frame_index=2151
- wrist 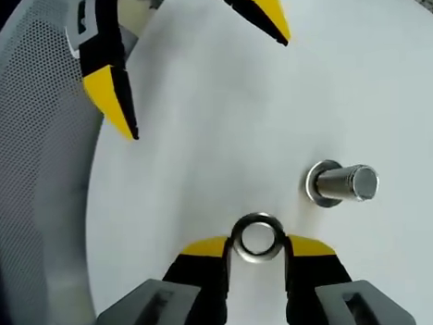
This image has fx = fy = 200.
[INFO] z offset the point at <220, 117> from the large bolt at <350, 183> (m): 0.080
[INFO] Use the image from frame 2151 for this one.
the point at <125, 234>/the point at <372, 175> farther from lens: point at <125, 234>
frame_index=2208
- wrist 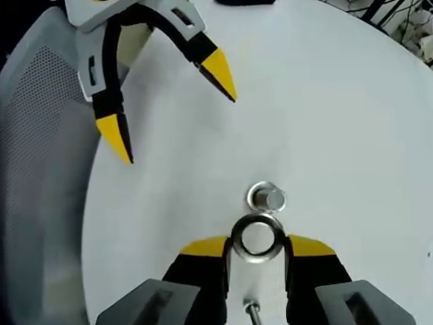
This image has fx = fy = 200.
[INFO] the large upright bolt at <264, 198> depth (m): 0.153
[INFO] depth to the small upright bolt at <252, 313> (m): 0.163
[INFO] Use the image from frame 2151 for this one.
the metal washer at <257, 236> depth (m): 0.143
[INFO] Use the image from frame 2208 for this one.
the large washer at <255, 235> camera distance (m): 0.205
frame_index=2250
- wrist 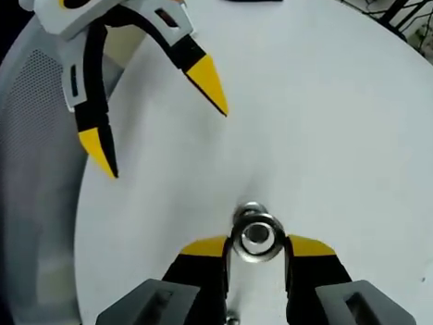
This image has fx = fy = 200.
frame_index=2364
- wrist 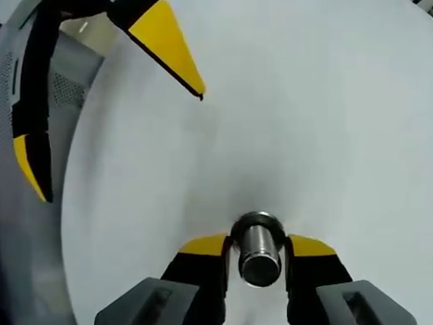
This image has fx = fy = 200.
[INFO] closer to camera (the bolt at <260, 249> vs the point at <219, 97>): bolt at <260, 249>
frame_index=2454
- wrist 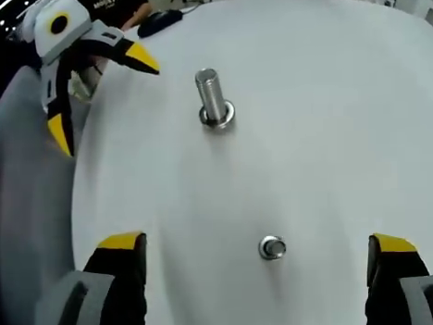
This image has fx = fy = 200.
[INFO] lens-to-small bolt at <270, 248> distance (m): 0.140
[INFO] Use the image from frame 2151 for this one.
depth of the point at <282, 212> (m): 0.142
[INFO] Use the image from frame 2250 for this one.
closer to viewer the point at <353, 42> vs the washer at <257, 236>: washer at <257, 236>
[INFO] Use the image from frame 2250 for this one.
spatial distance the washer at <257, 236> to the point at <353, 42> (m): 0.319
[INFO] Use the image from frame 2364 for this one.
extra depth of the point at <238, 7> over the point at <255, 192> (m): 0.022
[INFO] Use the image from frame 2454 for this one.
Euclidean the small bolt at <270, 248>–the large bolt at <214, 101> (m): 0.133
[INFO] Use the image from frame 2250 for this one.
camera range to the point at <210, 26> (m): 0.232
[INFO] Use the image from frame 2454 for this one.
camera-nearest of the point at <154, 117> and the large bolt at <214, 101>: large bolt at <214, 101>
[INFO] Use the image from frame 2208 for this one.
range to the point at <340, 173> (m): 0.211
